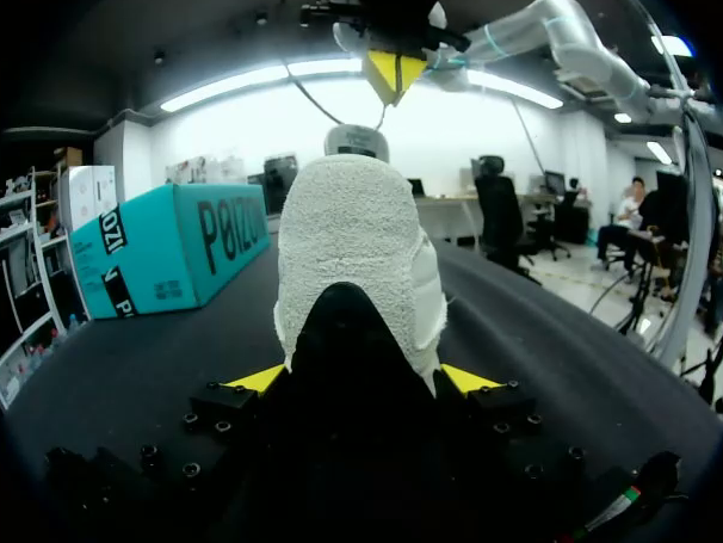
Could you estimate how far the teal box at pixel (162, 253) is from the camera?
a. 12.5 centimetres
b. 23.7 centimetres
b. 23.7 centimetres
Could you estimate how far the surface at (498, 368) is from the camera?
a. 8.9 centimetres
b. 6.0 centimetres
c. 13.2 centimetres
c. 13.2 centimetres
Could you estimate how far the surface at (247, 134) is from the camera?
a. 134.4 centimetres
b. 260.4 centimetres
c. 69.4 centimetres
b. 260.4 centimetres
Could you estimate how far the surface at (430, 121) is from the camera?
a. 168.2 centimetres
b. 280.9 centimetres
b. 280.9 centimetres
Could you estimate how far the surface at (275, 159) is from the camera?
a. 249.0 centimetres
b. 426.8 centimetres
a. 249.0 centimetres
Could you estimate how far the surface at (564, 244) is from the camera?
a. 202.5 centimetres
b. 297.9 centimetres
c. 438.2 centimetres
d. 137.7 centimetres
b. 297.9 centimetres
